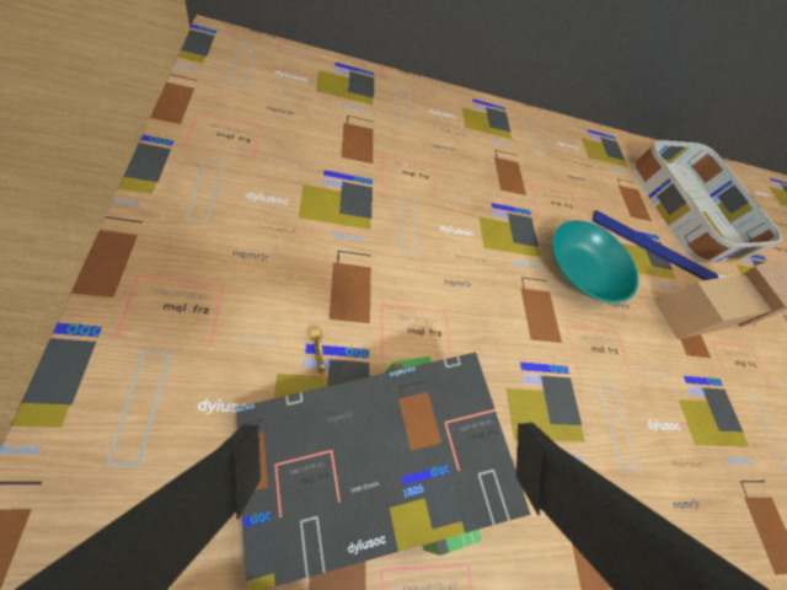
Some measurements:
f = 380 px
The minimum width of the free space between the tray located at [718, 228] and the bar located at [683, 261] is 1.3 centimetres.
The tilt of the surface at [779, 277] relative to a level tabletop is 29 degrees.
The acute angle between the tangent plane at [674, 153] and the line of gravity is 0 degrees.
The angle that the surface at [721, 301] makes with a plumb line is 90 degrees.
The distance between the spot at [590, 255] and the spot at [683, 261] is 15.3 centimetres.
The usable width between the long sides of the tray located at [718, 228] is 13.8 centimetres.
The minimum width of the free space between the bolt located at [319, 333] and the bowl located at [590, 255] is 26.4 centimetres.
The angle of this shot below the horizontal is 57 degrees.
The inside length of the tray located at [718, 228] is 18.8 centimetres.
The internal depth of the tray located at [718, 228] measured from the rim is 4.1 centimetres.
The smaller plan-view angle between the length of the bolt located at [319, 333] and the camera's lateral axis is 77 degrees.
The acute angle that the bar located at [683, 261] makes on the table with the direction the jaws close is 23 degrees.
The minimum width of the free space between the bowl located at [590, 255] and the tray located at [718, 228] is 14.5 centimetres.
